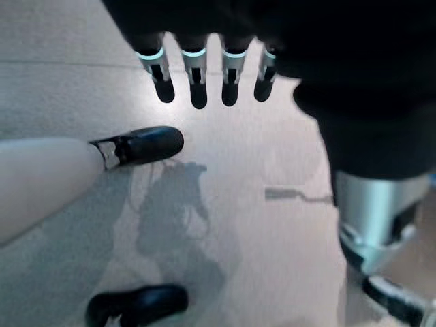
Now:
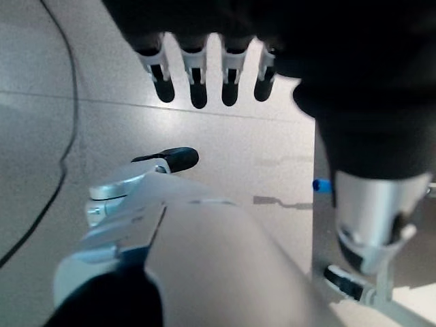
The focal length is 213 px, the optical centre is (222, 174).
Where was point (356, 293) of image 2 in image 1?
[413, 318]
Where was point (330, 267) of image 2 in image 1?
[371, 280]
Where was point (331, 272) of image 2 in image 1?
[374, 287]
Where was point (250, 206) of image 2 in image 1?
[261, 203]
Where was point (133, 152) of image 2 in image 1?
[91, 135]
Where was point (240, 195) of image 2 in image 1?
[248, 188]
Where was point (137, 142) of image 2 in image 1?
[96, 119]
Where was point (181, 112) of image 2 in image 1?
hidden
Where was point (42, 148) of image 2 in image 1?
out of view
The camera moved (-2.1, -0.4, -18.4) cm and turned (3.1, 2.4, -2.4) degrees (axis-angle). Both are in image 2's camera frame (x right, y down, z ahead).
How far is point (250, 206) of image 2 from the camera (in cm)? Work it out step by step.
Same point in image 1: (261, 203)
Lens distortion: small
Without the rotation = (261, 203) rotated by (-3.1, -2.4, 2.4) degrees = (251, 216)
Shift in y = 216 - 206 = 10 px
Pixels from centre = 216 - 174 = 42 px
Depth = (focal length * move down - pixels from centre * move ahead) / shift = (213 * (-0.4) - 42 * (-18.4)) / 10 = (-85.2 - (-772.8)) / 10 = 687.6 / 10 = 68.8 cm
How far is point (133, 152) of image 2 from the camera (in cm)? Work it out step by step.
Same point in image 1: (91, 135)
Lens distortion: small
Without the rotation = (91, 135) rotated by (-3.1, -2.4, 2.4) degrees = (81, 140)
Shift in x = 81 - 133 = -52 px
Pixels from centre = 81 - 222 = -141 px
Depth = (focal length * move right - pixels from centre * move ahead) / shift = (213 * (-2.1) - (-141) * (-18.4)) / (-52) = (-447.3 - 2594.4) / (-52) = -3041.7 / (-52) = 58.5 cm
